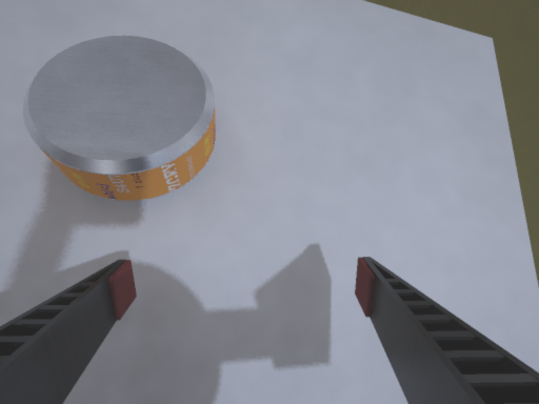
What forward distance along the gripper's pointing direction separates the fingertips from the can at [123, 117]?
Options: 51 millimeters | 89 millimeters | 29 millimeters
29 millimeters
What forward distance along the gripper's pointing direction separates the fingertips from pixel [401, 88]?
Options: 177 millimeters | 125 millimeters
125 millimeters
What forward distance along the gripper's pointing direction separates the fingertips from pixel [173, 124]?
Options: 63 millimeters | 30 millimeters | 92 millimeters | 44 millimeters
30 millimeters
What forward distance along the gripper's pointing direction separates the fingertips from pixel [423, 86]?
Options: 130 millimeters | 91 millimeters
130 millimeters
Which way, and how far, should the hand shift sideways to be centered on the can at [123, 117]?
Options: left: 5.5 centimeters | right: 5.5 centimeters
left: 5.5 centimeters
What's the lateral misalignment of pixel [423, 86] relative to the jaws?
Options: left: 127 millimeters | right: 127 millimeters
right: 127 millimeters
